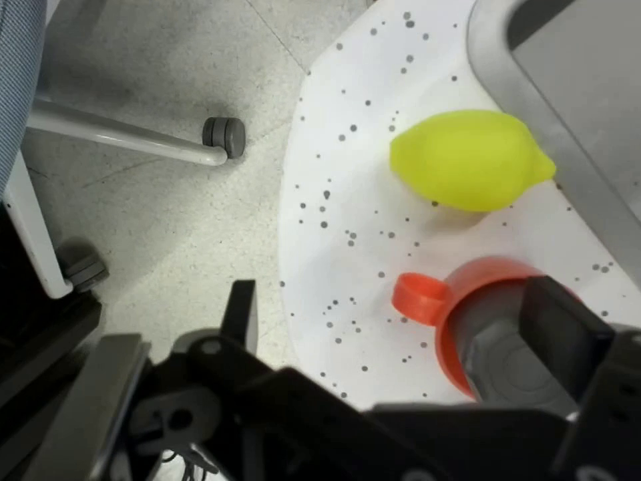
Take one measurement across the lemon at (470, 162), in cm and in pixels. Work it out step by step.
True size ~ 4.2 cm
Edge pixels: (439, 114), (499, 208)
Size in pixels = sqrt((499 - 439)**2 + (208 - 114)**2) = 112 px
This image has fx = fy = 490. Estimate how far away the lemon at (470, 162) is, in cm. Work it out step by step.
Depth = focal length * true size / size in pixels = 490 * 4.2 / 112 = 18.4 cm
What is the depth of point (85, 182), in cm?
85.8
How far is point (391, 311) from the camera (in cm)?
23.7
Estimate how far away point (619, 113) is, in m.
0.25
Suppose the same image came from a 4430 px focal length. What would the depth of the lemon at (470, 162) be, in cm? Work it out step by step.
Depth = focal length * true size / size in pixels = 4430 * 4.2 / 112 = 166.1 cm
